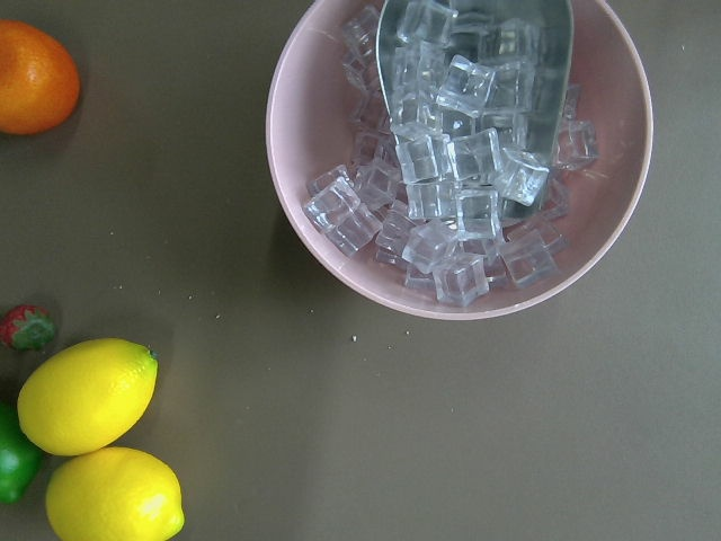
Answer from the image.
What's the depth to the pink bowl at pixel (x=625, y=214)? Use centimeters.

It's roughly 26.6 centimeters from the lens.

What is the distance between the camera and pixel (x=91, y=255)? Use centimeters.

Somewhere near 37.5 centimeters.

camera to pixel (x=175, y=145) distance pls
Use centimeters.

About 37.4 centimeters from the camera.

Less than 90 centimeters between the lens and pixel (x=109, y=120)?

yep

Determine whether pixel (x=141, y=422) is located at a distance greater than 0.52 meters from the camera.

nope

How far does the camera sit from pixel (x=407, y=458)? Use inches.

About 14.4 inches.

